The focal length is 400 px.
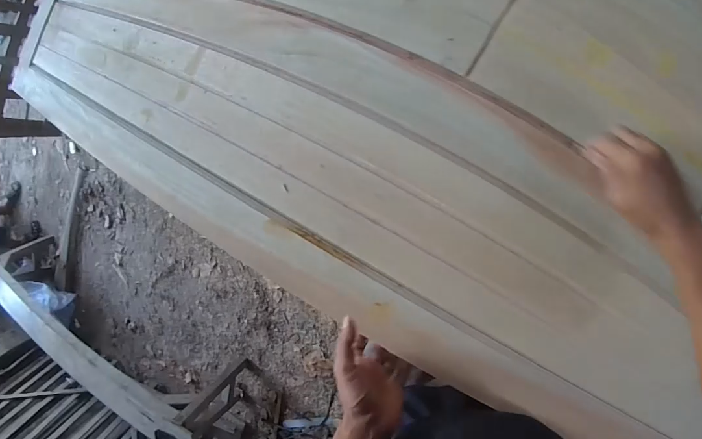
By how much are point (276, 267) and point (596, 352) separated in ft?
1.414

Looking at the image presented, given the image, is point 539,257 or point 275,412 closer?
point 539,257

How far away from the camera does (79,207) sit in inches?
70.88

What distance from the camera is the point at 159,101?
57.2 centimetres

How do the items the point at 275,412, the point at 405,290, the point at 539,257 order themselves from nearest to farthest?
the point at 539,257, the point at 405,290, the point at 275,412

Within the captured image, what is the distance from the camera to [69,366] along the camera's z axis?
1.371 meters

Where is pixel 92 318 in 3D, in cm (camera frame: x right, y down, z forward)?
(-153.7, 48.1, 191.2)

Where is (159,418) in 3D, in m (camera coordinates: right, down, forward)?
(-0.705, 0.644, 1.156)

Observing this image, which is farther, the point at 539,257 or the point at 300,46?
the point at 300,46

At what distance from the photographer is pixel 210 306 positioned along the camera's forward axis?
162.1 cm

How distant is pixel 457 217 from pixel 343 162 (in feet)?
0.503

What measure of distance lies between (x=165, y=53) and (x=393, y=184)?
0.442 m

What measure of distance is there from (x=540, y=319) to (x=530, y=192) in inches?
6.03

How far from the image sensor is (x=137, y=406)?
1.197 metres

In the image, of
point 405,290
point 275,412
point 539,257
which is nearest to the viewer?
point 539,257

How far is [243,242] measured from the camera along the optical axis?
1.774 feet

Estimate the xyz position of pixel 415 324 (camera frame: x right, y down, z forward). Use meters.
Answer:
(0.078, 0.128, 0.472)

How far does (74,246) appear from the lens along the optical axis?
6.168 feet

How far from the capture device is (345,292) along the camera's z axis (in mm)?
499

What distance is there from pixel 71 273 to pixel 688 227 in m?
2.568

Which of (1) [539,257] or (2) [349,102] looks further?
(2) [349,102]

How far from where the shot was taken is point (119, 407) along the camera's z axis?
1.243 metres

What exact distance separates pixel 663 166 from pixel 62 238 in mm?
2543
